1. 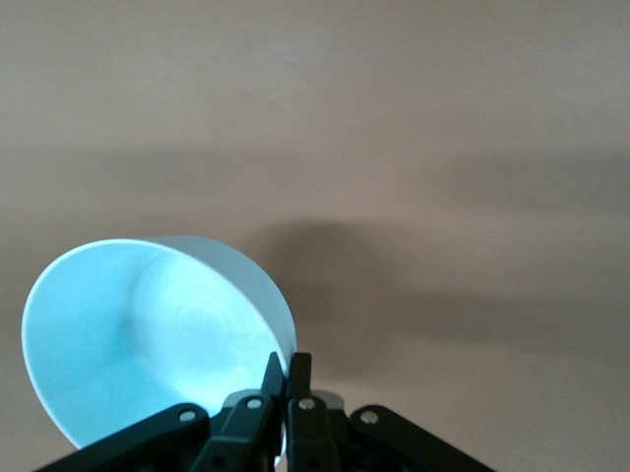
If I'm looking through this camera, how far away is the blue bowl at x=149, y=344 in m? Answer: 0.195
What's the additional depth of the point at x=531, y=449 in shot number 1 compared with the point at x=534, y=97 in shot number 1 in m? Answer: 0.061
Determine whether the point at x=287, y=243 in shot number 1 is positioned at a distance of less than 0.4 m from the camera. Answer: Yes.
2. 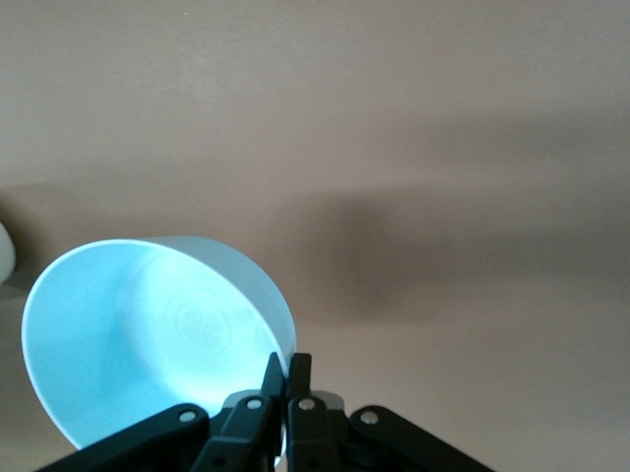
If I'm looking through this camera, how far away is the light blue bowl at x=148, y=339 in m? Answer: 0.195
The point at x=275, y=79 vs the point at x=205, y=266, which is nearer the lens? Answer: point at x=205, y=266
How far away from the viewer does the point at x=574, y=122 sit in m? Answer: 0.269
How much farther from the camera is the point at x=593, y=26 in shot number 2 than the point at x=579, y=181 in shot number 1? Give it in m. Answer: 0.044
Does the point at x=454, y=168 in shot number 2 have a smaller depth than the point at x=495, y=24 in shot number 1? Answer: No.
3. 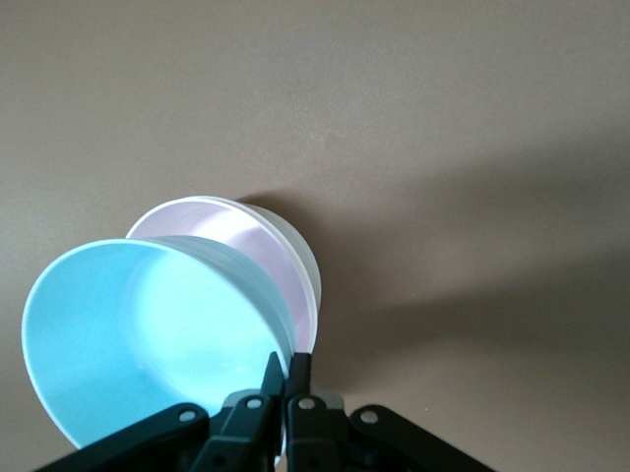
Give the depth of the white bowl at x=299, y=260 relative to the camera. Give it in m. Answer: 0.219
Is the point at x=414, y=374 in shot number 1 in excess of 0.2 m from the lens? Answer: Yes.
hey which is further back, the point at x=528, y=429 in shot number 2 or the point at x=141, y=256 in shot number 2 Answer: point at x=528, y=429 in shot number 2
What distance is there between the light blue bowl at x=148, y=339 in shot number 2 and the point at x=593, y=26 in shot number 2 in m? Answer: 0.334
